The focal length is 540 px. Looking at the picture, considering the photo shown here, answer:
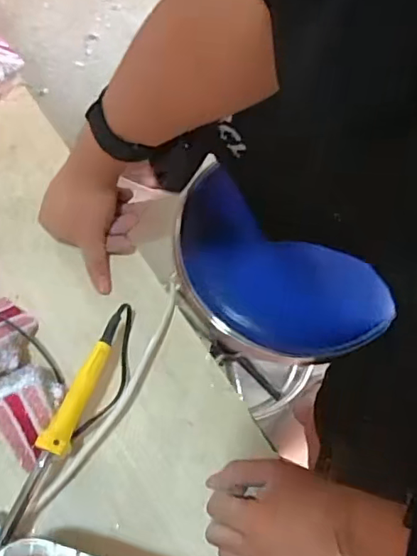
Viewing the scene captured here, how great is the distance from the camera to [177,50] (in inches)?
14.65

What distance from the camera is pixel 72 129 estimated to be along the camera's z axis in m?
1.47

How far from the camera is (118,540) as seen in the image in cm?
44.7

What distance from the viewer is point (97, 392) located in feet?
1.64

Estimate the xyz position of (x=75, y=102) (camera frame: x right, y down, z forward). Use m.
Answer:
(-0.370, -0.476, 1.512)

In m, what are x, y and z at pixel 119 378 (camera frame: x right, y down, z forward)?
(-0.086, 0.098, 0.506)

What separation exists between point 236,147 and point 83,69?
1144 mm

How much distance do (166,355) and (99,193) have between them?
0.556ft

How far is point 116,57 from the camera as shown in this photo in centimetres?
162.6

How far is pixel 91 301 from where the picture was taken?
54.8cm

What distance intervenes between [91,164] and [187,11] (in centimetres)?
19.1

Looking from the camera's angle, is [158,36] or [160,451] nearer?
[158,36]

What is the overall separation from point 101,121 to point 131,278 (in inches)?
6.77

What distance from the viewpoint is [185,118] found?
41.9cm

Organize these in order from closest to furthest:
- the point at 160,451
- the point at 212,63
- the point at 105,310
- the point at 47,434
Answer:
the point at 212,63 < the point at 47,434 < the point at 160,451 < the point at 105,310

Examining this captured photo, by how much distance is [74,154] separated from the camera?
0.51m

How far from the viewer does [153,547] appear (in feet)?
1.48

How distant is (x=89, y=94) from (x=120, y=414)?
1260 millimetres

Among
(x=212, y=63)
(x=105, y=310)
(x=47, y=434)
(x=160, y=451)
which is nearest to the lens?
(x=212, y=63)

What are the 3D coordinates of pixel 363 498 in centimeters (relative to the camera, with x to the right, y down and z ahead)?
(12.4, 17.8, 43.3)

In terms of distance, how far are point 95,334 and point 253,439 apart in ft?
0.61

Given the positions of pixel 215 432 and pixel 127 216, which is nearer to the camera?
pixel 215 432
